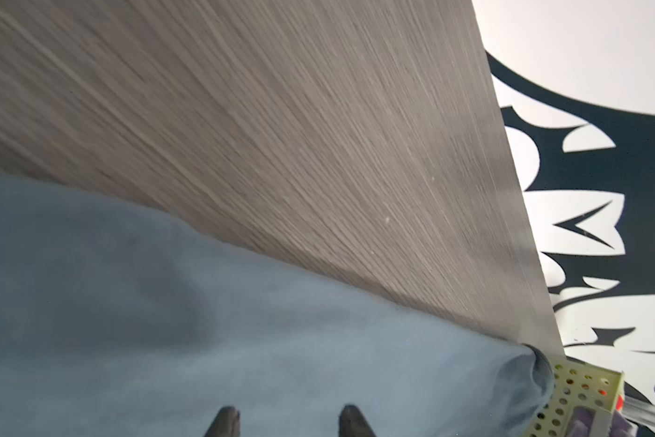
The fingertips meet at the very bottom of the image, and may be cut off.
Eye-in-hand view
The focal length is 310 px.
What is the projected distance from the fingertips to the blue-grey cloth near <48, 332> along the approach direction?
13 millimeters
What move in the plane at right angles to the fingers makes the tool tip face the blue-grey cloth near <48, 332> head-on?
70 millimeters to the left, 24 millimeters up
